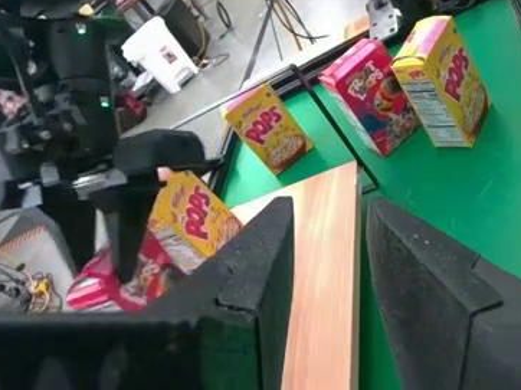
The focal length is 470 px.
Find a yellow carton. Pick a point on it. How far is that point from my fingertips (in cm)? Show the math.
Where the fingertips would meet: pixel (332, 217), depth ≈ 11.0 cm
Yellow carton: pixel (433, 66), depth ≈ 44.7 cm
Ahead = object depth - fingertip depth = 44.7 - 11.0 = 33.7 cm
Right of the fingertips ≈ 12.9 cm
Down from the fingertips ≈ -8.5 cm
Total distance = sqrt(ahead^2 + right^2 + down^2) = sqrt(33.7^2 + 12.9^2 + (-8.5)^2) = 37.1 cm
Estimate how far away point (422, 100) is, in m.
0.475
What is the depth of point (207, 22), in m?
5.158
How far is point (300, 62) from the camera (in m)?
0.885
